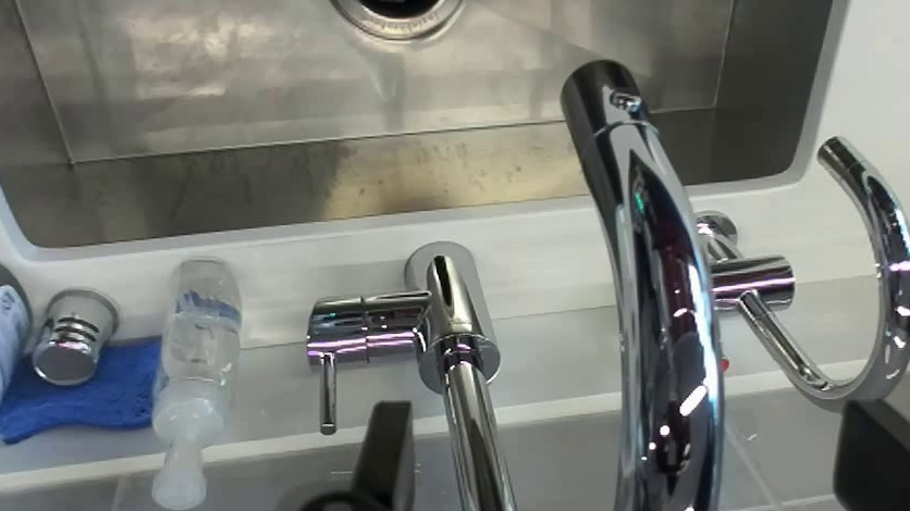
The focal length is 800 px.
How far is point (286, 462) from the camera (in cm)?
52.8
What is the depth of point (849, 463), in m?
0.156
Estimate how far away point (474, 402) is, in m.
0.474
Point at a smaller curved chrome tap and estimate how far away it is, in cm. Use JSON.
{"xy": [894, 278], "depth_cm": 38.4}
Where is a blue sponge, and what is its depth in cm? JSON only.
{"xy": [88, 387], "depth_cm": 52.7}
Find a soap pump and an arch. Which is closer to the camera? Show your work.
Soap pump: at (197, 365), depth ≈ 49.8 cm
Arch: at (665, 365), depth ≈ 22.7 cm
Compare the depths: 22.7 < 49.8
Closer to the camera: arch
